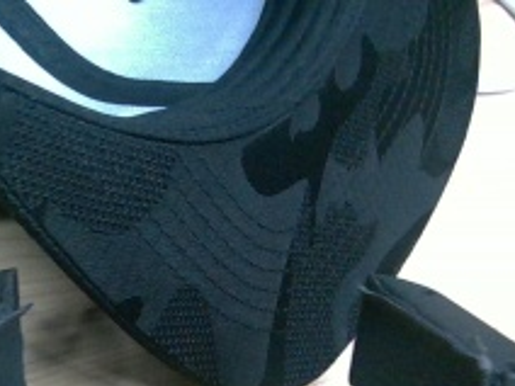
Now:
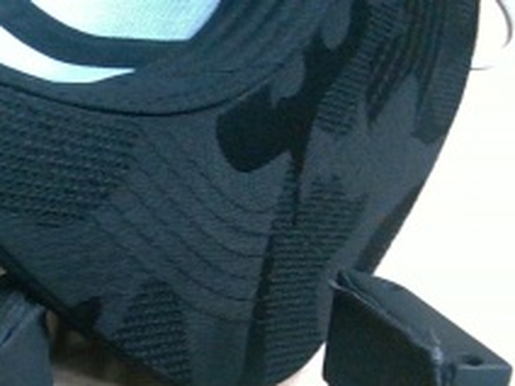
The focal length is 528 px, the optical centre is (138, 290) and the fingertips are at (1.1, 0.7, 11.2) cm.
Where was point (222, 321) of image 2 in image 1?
[246, 328]
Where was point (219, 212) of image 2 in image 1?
[244, 230]
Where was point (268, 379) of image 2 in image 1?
[288, 385]
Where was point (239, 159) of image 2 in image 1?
[262, 184]
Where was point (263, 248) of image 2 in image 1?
[283, 265]
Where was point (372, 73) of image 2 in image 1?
[381, 112]
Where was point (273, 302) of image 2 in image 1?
[292, 314]
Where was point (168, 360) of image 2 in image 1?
[198, 359]
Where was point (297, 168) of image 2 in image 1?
[313, 195]
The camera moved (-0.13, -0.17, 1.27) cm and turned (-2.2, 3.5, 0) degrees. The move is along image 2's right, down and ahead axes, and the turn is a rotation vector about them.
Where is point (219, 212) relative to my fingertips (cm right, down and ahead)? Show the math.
Same point in image 1: (244, 230)
Lens distortion: small
Corrected for the turn = (244, 230) rotated by (2.2, -3.5, 0) degrees = (211, 210)
Parallax in x = 211 - 219 = -8 px, too small to triangulate
Depth ≈ 11.8 cm
Right of the camera = (x - centre x) · depth / focal length = (219 - 138) · 11.8 / 528 = 1.8 cm
Down from the camera = (y - centre y) · depth / focal length = (212 - 290) · 11.8 / 528 = -1.7 cm
Offset = (right, down, depth) - fingertips = (1.8, -1.7, 11.8) - (1.1, 0.7, 11.2) = (0.7, -2.4, 0.6) cm
Would the fingertips close on that exact spot? no
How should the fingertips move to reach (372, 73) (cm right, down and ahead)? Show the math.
Same point in image 1: (381, 112)
Lens distortion: small
Corrected for the turn = (381, 112) rotated by (2.2, -3.5, 0) degrees = (346, 94)
Parallax in x = 346 - 372 = -26 px
Pixels from centre = 346 - 138 = 208 px
Depth = (focal length · move right - pixels from centre · move ahead) / parallax = (528 · (-0.13) - 208 · 1.27) / (-26) = (-68.64 - 264.16) / (-26) = -332.8 / (-26) = 12.8 cm
Right of the camera = (x - centre x) · depth / focal length = (372 - 138) · 12.8 / 528 = 5.7 cm
Down from the camera = (y - centre y) · depth / focal length = (73 - 290) · 12.8 / 528 = -5.3 cm
Offset = (right, down, depth) - fingertips = (5.7, -5.3, 12.8) - (1.1, 0.7, 11.2) = (4.6, -6.0, 1.6) cm
Would the fingertips close on that exact spot? no
